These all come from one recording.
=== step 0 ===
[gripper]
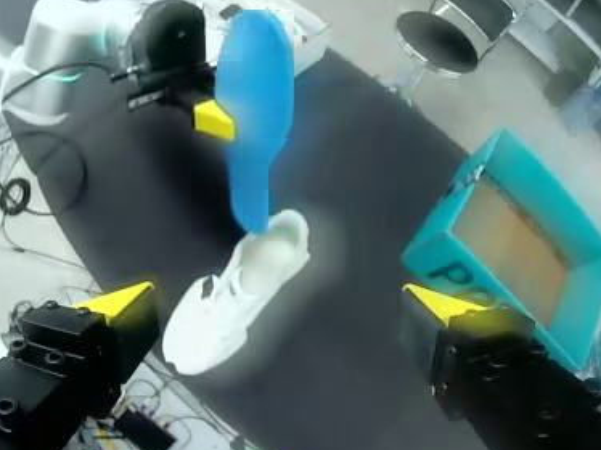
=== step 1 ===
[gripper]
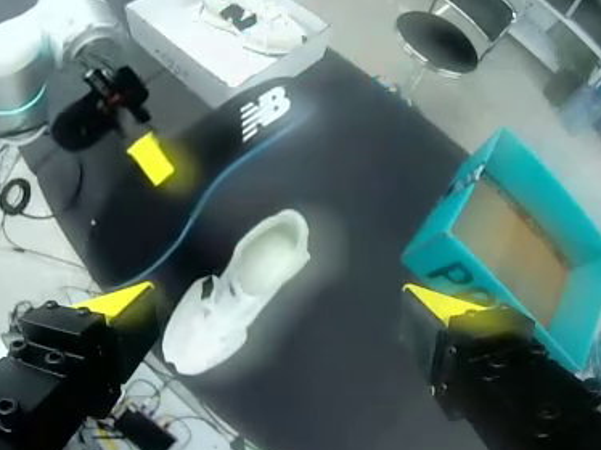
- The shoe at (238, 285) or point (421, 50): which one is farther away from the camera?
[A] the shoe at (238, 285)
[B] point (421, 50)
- B
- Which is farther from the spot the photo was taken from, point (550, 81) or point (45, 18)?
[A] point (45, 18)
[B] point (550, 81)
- B
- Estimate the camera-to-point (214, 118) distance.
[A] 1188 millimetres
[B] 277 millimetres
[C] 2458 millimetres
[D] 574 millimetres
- B
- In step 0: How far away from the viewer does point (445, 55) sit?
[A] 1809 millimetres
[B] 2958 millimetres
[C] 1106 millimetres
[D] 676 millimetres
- C
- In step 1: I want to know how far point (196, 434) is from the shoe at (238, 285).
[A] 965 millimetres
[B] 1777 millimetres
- A
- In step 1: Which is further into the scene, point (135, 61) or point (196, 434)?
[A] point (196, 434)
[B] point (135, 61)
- A
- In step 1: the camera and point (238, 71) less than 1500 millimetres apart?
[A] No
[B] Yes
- B
